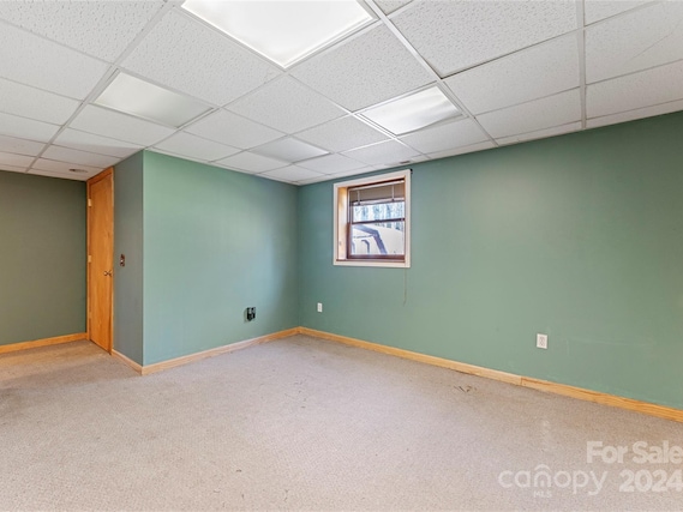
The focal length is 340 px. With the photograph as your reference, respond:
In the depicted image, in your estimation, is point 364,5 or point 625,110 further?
point 625,110

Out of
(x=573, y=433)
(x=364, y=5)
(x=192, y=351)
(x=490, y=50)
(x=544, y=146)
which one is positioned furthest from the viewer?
(x=192, y=351)

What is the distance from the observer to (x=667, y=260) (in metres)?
2.63

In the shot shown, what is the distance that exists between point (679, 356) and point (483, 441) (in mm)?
1661

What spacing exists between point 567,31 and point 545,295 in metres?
2.19

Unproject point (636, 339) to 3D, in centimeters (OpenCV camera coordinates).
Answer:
(228, 65, 273)

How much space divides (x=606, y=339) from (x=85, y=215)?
6128mm

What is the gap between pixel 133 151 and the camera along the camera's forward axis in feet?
10.9

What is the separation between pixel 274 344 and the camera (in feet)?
14.4

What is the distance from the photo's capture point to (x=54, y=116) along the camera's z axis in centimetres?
238

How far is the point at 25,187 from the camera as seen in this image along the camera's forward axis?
4.09 metres

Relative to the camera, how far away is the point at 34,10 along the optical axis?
1362 millimetres

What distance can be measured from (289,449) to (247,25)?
7.64 ft

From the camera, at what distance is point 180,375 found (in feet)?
10.7

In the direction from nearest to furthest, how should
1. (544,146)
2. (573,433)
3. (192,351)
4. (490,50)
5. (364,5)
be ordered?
(364,5)
(490,50)
(573,433)
(544,146)
(192,351)

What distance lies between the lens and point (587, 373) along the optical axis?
9.56 ft

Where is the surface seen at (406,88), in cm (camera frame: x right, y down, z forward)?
(40, -104, 212)

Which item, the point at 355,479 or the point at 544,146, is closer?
the point at 355,479

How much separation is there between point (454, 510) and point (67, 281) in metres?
5.19

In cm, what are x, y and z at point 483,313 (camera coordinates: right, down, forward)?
(140, 58, 345)

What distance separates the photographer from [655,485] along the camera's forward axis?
1.87m

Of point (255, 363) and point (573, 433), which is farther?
point (255, 363)

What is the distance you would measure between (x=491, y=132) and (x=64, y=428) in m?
3.91
